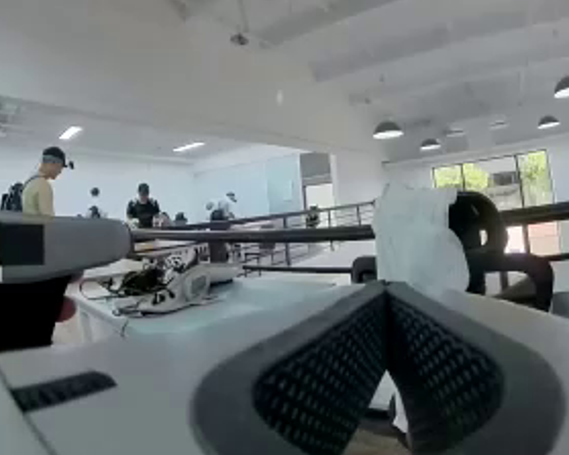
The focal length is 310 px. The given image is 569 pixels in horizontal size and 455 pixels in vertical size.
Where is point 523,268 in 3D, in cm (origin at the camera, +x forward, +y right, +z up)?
(51.5, 46.6, -11.1)

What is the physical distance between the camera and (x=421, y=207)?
572mm

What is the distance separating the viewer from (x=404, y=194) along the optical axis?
60.4 centimetres

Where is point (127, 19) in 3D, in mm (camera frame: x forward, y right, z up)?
(3372, -2176, 2427)

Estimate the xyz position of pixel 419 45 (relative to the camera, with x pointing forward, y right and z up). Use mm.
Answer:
(3944, 2022, 2833)

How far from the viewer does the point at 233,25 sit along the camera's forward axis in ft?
12.543

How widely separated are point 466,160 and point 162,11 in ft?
20.413

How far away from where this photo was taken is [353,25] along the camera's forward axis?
380.2 centimetres

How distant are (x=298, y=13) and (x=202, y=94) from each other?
1815mm

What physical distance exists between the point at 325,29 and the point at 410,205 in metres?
4.416

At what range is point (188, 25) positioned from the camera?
12.346 feet

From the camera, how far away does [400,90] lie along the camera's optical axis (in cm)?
533.0

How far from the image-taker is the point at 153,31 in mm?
3628

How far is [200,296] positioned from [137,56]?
354.8cm

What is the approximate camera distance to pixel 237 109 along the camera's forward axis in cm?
472.3

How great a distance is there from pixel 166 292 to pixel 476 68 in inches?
222.09

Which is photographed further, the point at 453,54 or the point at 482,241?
the point at 453,54

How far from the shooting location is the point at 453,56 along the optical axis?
13.303ft

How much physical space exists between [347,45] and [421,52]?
4.054 ft
